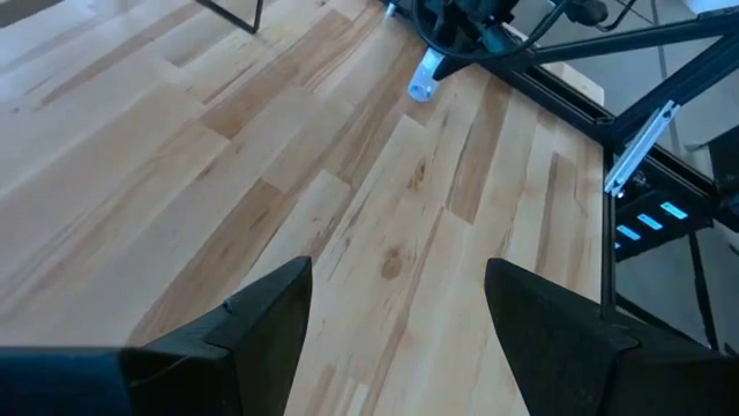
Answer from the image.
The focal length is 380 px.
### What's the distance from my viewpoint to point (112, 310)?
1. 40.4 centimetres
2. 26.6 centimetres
2

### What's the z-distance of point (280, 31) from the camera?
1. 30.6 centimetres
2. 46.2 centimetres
2

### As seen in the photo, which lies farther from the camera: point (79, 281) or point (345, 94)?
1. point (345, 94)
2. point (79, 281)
1

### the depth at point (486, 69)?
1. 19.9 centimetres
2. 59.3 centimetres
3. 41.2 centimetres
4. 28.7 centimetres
2

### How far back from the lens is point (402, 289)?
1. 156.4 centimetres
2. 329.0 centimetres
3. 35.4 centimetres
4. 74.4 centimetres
3

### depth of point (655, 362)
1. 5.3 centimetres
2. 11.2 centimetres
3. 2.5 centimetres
1

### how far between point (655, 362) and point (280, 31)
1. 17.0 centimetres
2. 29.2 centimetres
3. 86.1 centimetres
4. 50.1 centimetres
4

